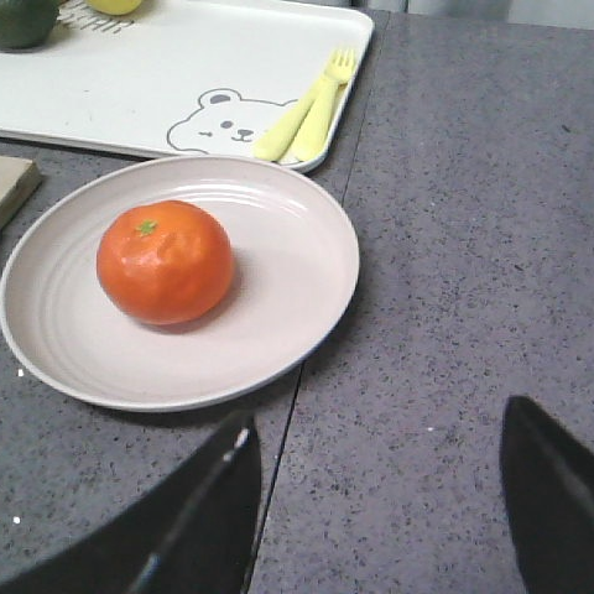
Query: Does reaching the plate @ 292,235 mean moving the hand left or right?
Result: Left.
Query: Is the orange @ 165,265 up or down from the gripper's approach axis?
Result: Down.
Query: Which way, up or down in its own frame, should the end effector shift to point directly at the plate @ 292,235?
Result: Down.
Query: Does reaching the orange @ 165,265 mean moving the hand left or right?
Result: Left.
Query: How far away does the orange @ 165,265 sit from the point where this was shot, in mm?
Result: 324 millimetres.
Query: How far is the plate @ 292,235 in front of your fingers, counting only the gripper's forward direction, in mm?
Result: 289 millimetres.
